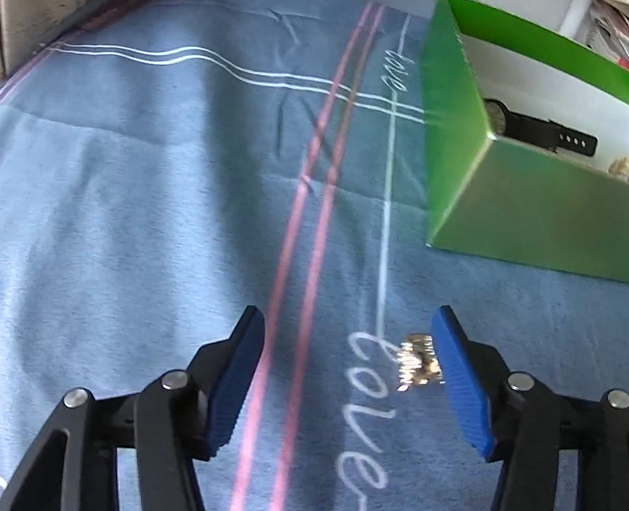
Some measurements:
Q1. If you measured from the camera, would the silver trinket at column 417, row 362 or pixel column 367, row 175 be closer?
A1. the silver trinket at column 417, row 362

Q2. how far away is pixel column 406, row 344 from the camera in this shot
Measure in centimeters.
A2. 13.8 centimetres

Q3. Let me know the depth of the green box at column 566, row 213. Measure in centimeters.
A3. 12.6 centimetres

Q4. Work out which of pixel column 428, row 120 and pixel column 204, row 394 is closer to the camera.
A4. pixel column 204, row 394

Q5. Let me know the depth of pixel column 591, row 29. Measure in centimeters.
A5. 34.2 centimetres

